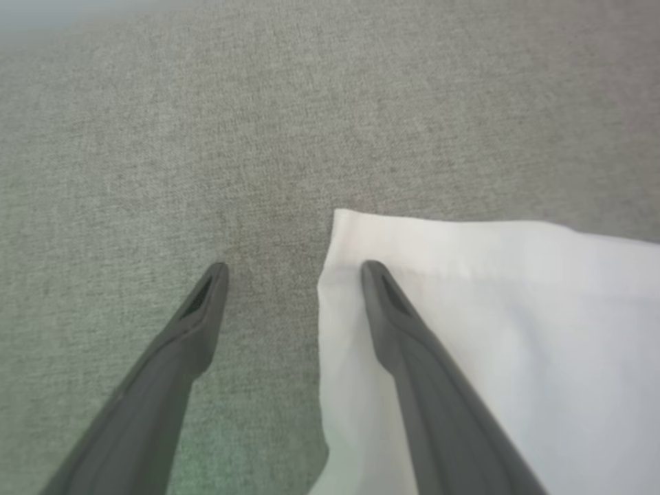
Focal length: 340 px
depth of the white sleeve located at (539, 331) Answer: Judging by eye, the white sleeve located at (539, 331) is 10.5 centimeters from the camera.
Estimate, in the real 3D scene, the distance from point (308, 40) to point (317, 244). Answer: The 3D distance between point (308, 40) and point (317, 244) comes to 9.0 centimeters.
the depth at point (210, 465)? Answer: From the viewpoint of this photo, point (210, 465) is 8.9 centimeters away.
What's the camera's distance to point (22, 168)? Answer: Point (22, 168) appears at a camera distance of 11.7 centimeters.
please estimate depth for point (14, 244) Answer: In camera coordinates, point (14, 244) has a depth of 10.7 centimeters.
